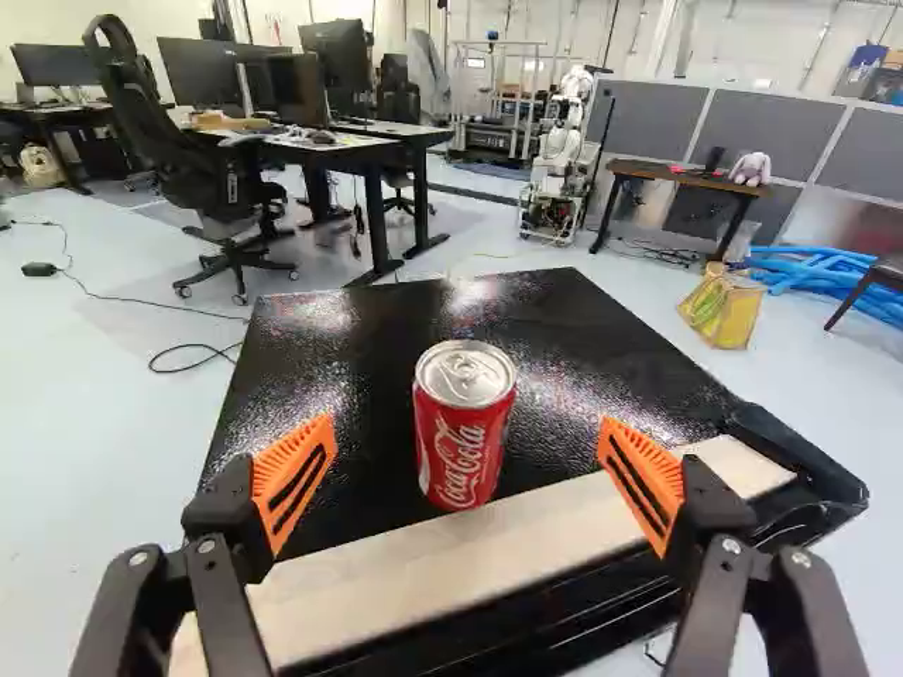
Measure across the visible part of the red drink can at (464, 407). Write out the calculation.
Real span ≈ 11.3 cm
Edge pixels: (464, 340), (464, 508)
Span in the image = 508 - 340 = 168 px
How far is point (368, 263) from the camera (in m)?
2.425
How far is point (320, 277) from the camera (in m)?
2.192
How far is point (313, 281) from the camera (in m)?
2.142
